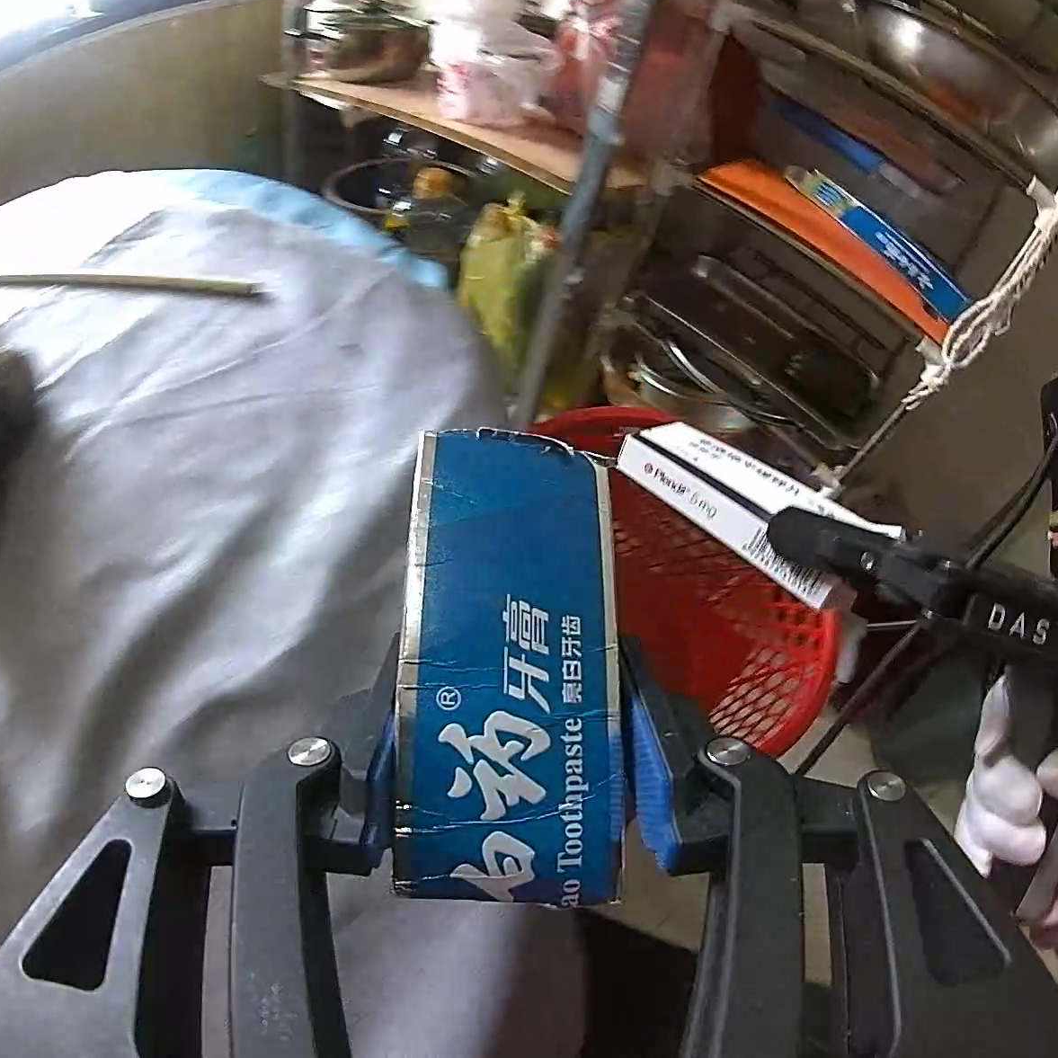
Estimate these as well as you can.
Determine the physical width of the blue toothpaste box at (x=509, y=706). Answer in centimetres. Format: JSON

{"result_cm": 3.6}

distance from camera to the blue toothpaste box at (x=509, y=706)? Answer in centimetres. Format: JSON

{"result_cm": 8.5}

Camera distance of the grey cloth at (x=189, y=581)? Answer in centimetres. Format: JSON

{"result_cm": 19.0}

